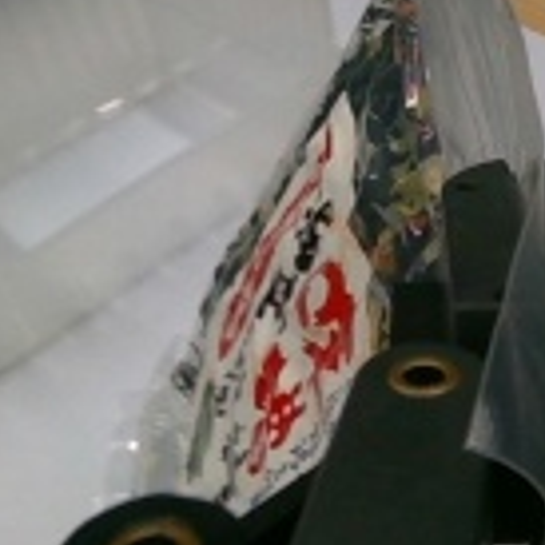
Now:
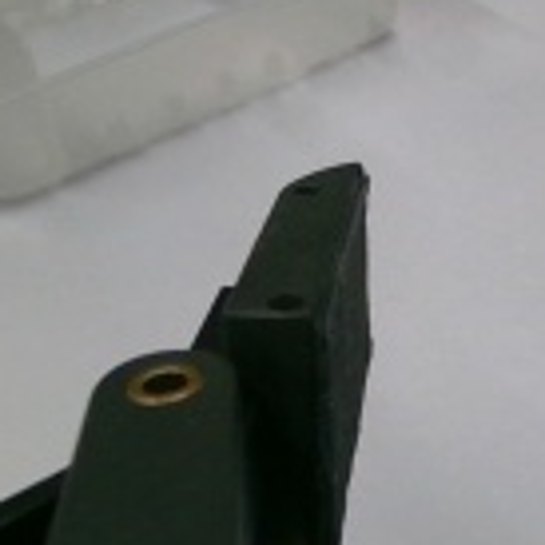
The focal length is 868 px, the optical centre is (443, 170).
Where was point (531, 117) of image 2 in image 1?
hidden
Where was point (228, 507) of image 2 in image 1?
on the gripper
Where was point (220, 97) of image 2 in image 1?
[175, 238]
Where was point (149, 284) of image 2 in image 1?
[116, 446]
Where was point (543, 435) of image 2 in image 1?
out of view
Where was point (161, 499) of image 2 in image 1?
on the gripper
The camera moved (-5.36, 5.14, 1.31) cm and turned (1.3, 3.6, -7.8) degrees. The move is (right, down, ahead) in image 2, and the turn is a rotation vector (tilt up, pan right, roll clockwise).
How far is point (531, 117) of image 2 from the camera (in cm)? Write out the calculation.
Match in image 1: hidden, so can't triangulate
Estimated depth: about 38.5 cm
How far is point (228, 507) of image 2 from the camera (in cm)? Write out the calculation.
Match in image 1: it moves with the camera, so can't triangulate
Estimated depth: about 5.5 cm
